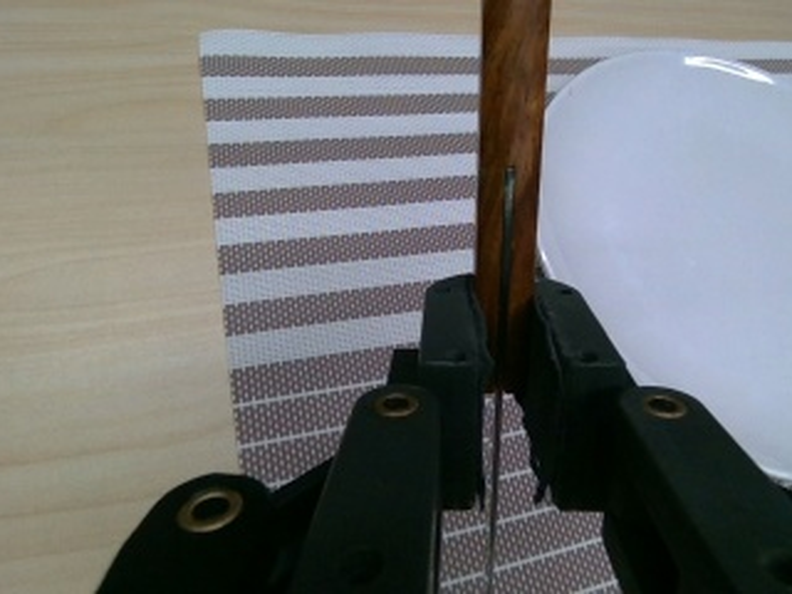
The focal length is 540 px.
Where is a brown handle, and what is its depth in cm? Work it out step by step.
Location: (516, 35)
Edge pixels: (479, 194), (539, 197)
Size in the image = √((539 − 479)² + (197 − 194)²) = 60 px
True size ≈ 1.0 cm
Distance = focal length × true size / size in the image = 540 × 1.0 / 60 = 9.0 cm
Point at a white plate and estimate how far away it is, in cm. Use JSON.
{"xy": [746, 236], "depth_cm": 23.4}
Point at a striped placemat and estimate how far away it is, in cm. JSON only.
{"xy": [340, 112], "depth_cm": 22.2}
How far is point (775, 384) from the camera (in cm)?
20.4
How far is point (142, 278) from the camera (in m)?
0.176
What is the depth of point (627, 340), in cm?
19.5
